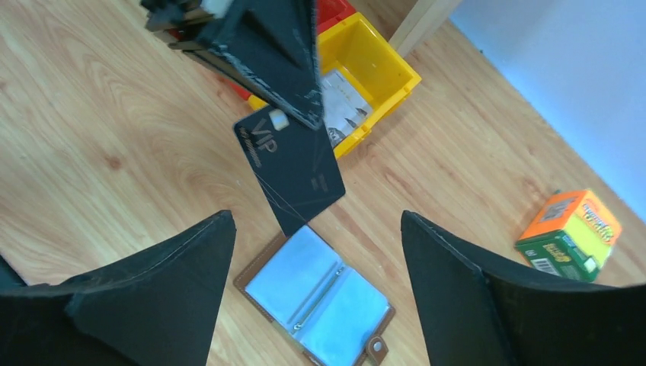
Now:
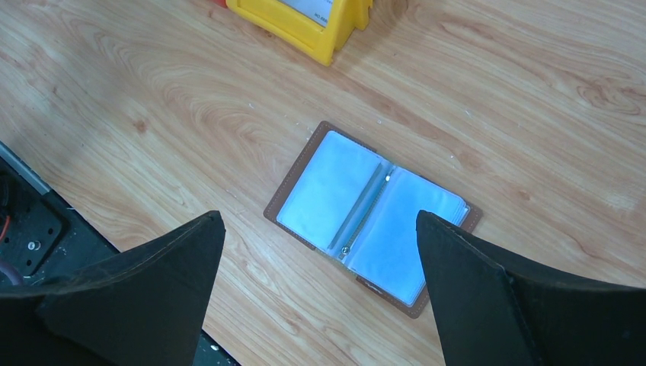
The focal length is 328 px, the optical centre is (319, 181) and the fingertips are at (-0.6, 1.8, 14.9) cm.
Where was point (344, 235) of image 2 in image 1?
[301, 313]
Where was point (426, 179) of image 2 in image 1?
[365, 279]
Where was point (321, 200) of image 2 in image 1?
[287, 279]
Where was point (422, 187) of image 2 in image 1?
[363, 285]
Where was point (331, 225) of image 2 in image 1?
[292, 303]
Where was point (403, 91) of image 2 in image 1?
[356, 210]
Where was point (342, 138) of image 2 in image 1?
[312, 233]
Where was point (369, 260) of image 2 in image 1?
[318, 337]
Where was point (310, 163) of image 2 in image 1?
[283, 247]
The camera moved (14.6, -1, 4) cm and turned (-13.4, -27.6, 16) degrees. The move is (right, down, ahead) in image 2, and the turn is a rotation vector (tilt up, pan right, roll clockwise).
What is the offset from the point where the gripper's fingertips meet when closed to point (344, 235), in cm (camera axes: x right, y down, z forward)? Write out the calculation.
Match in image 1: (301, 313)
Lens distortion: small
Corrected for the turn = (301, 313) rotated by (13.4, 27.6, -16) degrees = (492, 217)
Shift in x = 492 - 344 = 148 px
Pixels from centre = 492 - 319 = 173 px
Depth = (focal length · move right - pixels from centre · move ahead) / shift = (328 · 14.6 - 173 · 4) / 148 = (4788.8 - 692) / 148 = 4096.8 / 148 = 27.7 cm
Right of the camera = (x - centre x) · depth / focal length = (344 - 319) · 27.7 / 328 = 2.1 cm
Down from the camera = (y - centre y) · depth / focal length = (235 - 181) · 27.7 / 328 = 4.6 cm
Offset = (right, down, depth) - fingertips = (2.1, 4.6, 27.7) - (-0.6, 1.8, 14.9) = (2.7, 2.8, 12.8) cm
Between the fingers? no
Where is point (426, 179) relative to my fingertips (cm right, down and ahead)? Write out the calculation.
Match in image 1: (365, 279)
Lens distortion: small
Corrected for the turn = (365, 279) rotated by (13.4, 27.6, -16) degrees = (567, 167)
Shift in x = 567 - 426 = 141 px
Pixels from centre = 567 - 319 = 248 px
Depth = (focal length · move right - pixels from centre · move ahead) / shift = (328 · 14.6 - 248 · 4) / 141 = (4788.8 - 992) / 141 = 3796.8 / 141 = 26.9 cm
Right of the camera = (x - centre x) · depth / focal length = (426 - 319) · 26.9 / 328 = 8.8 cm
Down from the camera = (y - centre y) · depth / focal length = (179 - 181) · 26.9 / 328 = -0.2 cm
Offset = (right, down, depth) - fingertips = (8.8, -0.2, 26.9) - (-0.6, 1.8, 14.9) = (9.4, -2.0, 12.0) cm
Between the fingers? no
